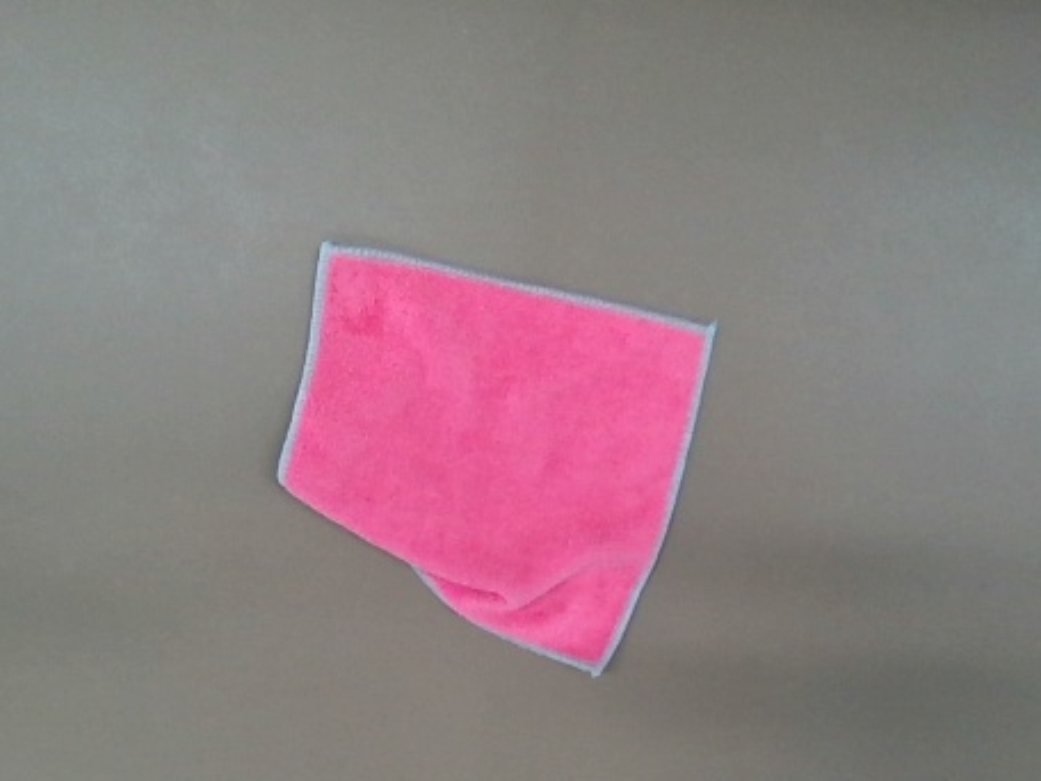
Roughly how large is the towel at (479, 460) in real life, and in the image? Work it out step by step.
Actual size ≈ 24.3 cm
Endpoints: (293, 419), (674, 504)
Apparent size = √((674 - 293)² + (504 - 419)²) = 390 px
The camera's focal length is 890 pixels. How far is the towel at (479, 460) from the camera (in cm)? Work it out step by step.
Distance = focal length · actual size / apparent size = 890 · 24.3 / 390 = 55.5 cm
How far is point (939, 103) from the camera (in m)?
0.505
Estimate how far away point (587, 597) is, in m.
0.566
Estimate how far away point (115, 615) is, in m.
0.577
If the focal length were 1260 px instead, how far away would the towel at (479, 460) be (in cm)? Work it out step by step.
Distance = focal length · actual size / apparent size = 1260 · 24.3 / 390 = 78.5 cm
